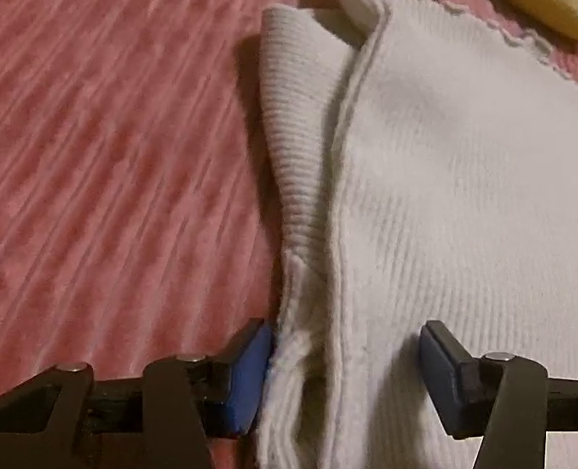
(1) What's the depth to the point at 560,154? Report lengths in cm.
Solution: 23.1 cm from the camera.
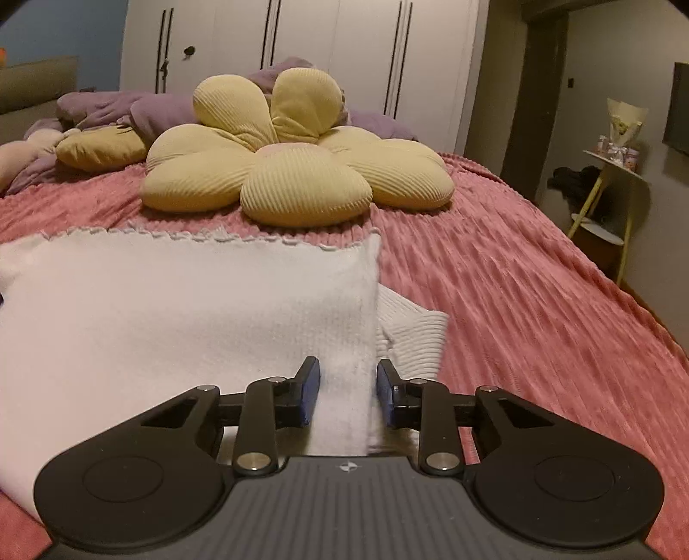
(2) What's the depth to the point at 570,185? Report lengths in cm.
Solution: 158.1 cm from the camera.
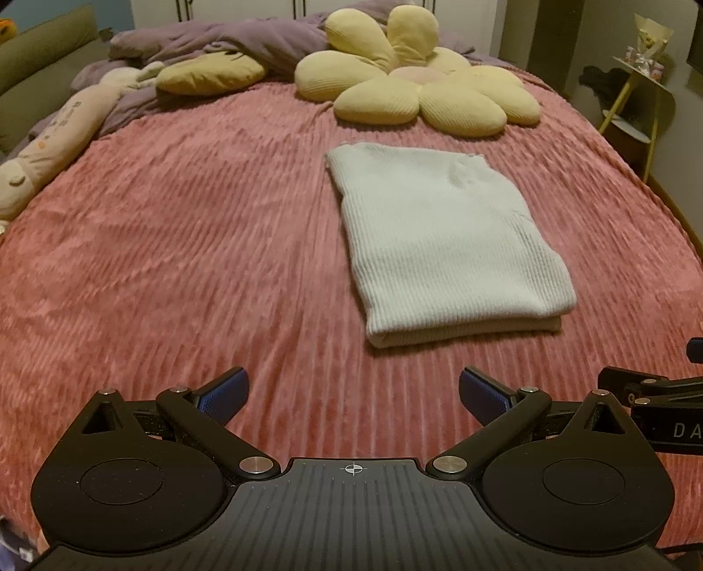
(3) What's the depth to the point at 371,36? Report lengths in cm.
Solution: 56.3 cm from the camera.
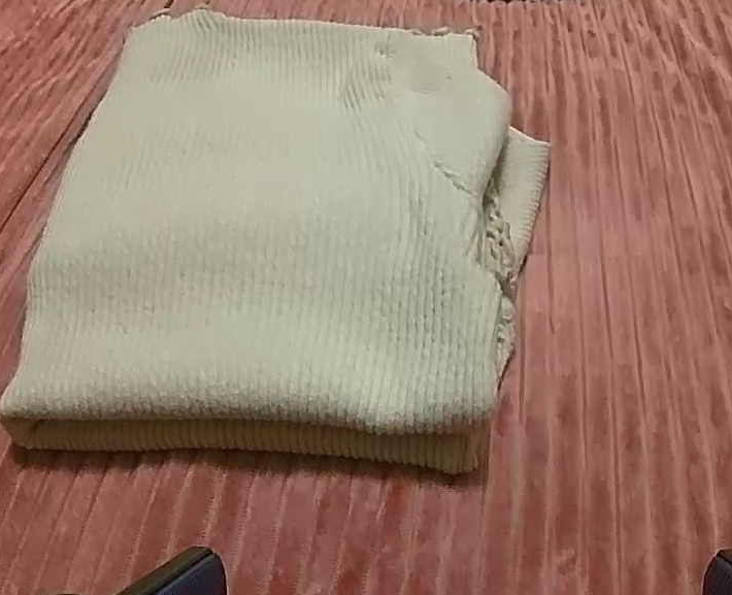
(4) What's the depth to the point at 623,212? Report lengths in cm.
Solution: 35.9 cm from the camera.
